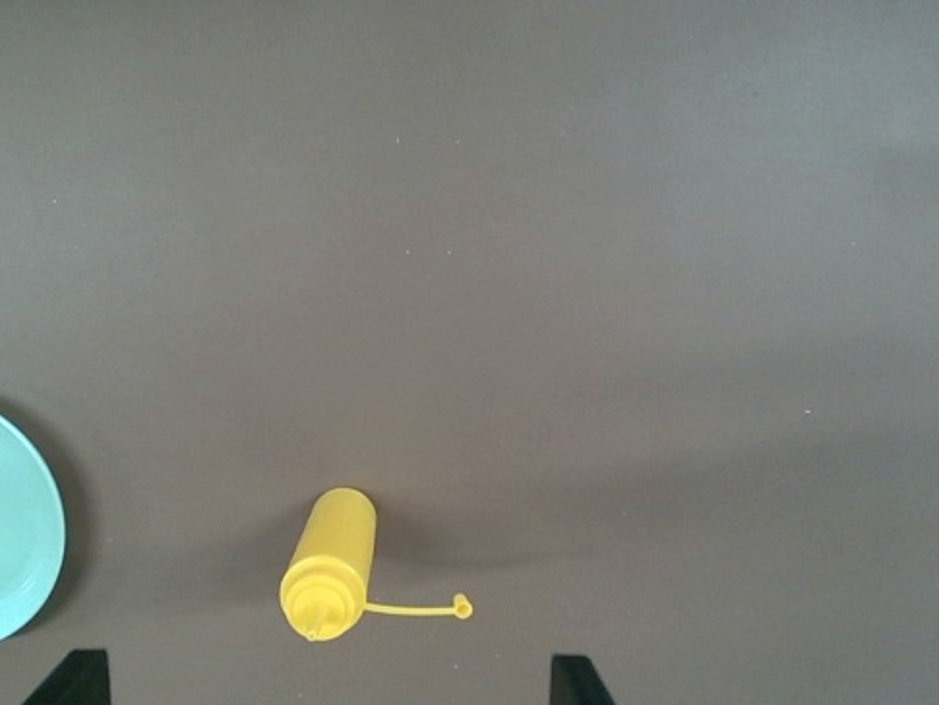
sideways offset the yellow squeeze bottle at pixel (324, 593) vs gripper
2.1 centimetres to the left or so.
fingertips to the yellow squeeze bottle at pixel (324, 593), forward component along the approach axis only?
Around 23.2 centimetres forward.
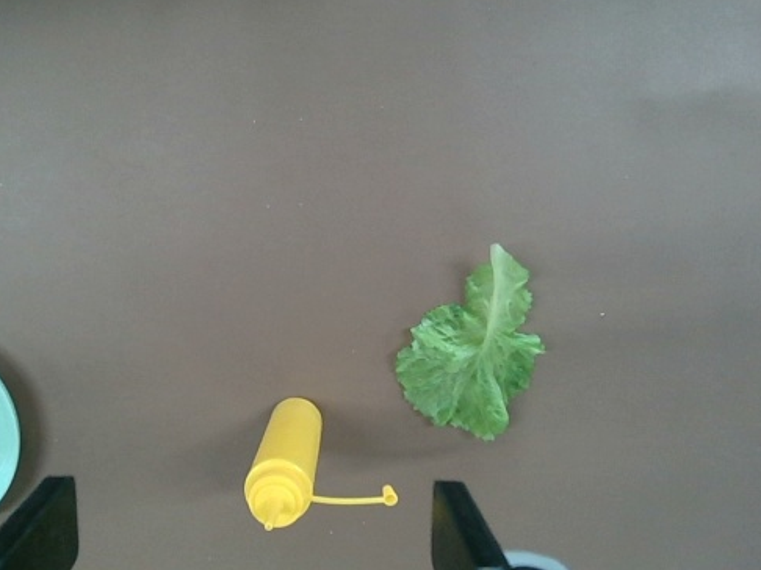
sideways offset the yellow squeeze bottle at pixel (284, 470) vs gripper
0.2 centimetres to the right or so.
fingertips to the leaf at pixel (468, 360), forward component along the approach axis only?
Around 35.2 centimetres forward.
